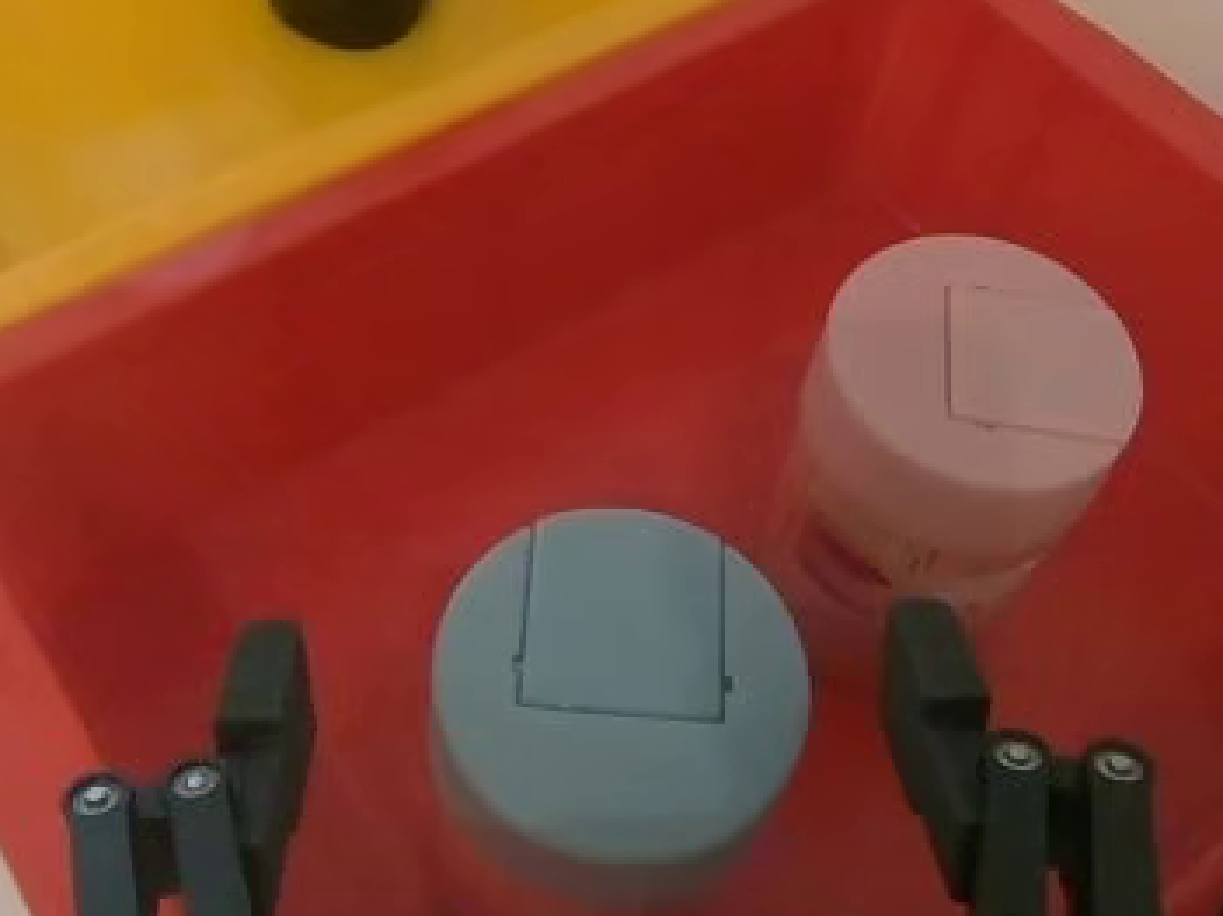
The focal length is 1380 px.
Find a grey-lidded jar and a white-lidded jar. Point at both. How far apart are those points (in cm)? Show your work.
Grey-lidded jar: at (618, 694), depth ≈ 17.8 cm
White-lidded jar: at (963, 423), depth ≈ 20.9 cm
Gap across the image ≈ 6.4 cm
Depth gap = 20.9 − 17.8 = 3.1 cm
Total distance = √(gap across the image² + depth gap²) = √(6.4² + 3.1²) = 7.1 cm
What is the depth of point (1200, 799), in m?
0.254
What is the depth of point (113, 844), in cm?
14.0
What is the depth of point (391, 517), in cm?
28.4
